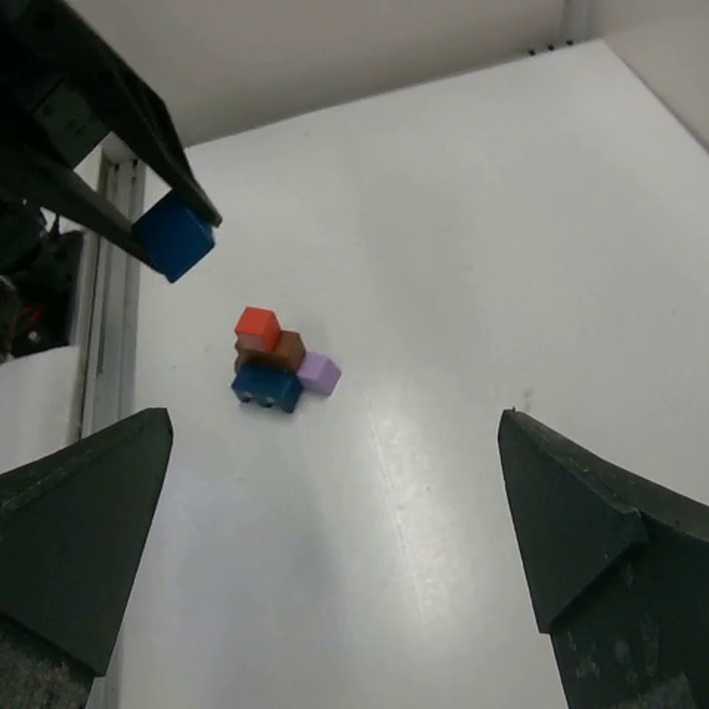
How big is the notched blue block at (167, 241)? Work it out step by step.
Real size ≈ 2.9 cm
Endpoints: (151, 258), (194, 215)
Size in pixels = √((194 - 151)² + (258 - 215)²) = 61 px
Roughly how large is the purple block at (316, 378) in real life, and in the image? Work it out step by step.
Real size ≈ 3.8 cm
Endpoints: (309, 391), (328, 358)
Size in pixels = √((328 - 309)² + (391 - 358)²) = 38 px
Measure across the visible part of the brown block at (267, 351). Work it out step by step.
Real size ≈ 6.4 cm
Endpoints: (238, 351), (305, 351)
Size in pixels = 305 - 238 = 67 px
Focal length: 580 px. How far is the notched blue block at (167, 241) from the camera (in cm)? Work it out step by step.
Distance from the camera = focal length · real size / size in pixels = 580 · 2.9 / 61 = 27.6 cm
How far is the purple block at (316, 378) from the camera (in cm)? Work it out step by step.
Distance from the camera = focal length · real size / size in pixels = 580 · 3.8 / 38 = 58.0 cm
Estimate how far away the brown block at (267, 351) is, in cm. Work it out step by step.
Distance from the camera = focal length · real size / size in pixels = 580 · 6.4 / 67 = 55.4 cm
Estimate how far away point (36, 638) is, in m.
0.089
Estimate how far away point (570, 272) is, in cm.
60.4
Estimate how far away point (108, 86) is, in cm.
24.5
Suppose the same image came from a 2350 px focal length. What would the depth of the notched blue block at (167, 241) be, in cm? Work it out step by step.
Distance from the camera = focal length · real size / size in pixels = 2350 · 2.9 / 61 = 111.7 cm
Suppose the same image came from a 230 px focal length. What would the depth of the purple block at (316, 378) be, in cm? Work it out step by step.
Distance from the camera = focal length · real size / size in pixels = 230 · 3.8 / 38 = 23.0 cm
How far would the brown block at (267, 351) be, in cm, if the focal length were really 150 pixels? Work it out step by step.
Distance from the camera = focal length · real size / size in pixels = 150 · 6.4 / 67 = 14.3 cm
